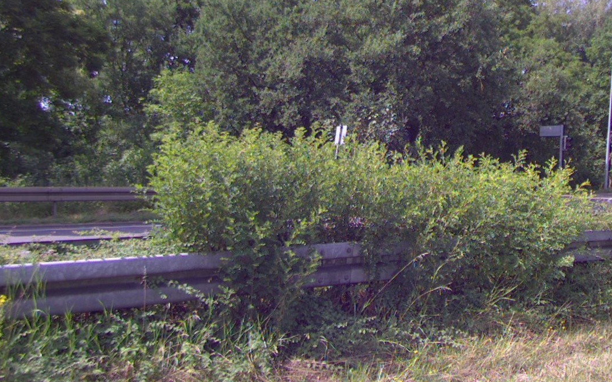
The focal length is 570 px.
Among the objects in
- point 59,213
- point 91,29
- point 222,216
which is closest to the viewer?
point 222,216

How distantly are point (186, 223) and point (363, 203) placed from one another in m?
1.32

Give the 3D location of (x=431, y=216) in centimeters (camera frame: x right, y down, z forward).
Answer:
(103, 20, 459)

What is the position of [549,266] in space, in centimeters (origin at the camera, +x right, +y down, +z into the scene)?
(219, 66, 499)

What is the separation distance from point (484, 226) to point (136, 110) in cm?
3210

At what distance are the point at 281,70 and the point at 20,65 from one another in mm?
9144

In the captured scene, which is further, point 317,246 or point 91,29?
point 91,29

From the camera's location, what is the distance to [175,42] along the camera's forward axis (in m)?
40.1

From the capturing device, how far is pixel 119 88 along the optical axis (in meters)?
39.5

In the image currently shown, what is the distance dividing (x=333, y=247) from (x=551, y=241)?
2001 mm

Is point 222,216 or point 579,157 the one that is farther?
point 579,157

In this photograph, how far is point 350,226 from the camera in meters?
4.21

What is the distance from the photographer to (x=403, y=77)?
21.3 metres

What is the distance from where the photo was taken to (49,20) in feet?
46.0

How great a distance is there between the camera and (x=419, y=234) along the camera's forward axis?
4123 mm

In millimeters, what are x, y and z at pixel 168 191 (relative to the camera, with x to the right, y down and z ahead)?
(-865, 1, 3648)

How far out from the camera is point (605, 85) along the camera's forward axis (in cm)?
3480

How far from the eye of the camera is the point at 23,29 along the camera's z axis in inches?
539

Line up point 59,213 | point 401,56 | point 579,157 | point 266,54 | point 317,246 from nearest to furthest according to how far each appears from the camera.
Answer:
1. point 317,246
2. point 59,213
3. point 401,56
4. point 266,54
5. point 579,157

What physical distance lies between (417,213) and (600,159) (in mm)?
33866

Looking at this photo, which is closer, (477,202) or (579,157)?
(477,202)

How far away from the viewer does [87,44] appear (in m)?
16.3

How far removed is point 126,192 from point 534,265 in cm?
348
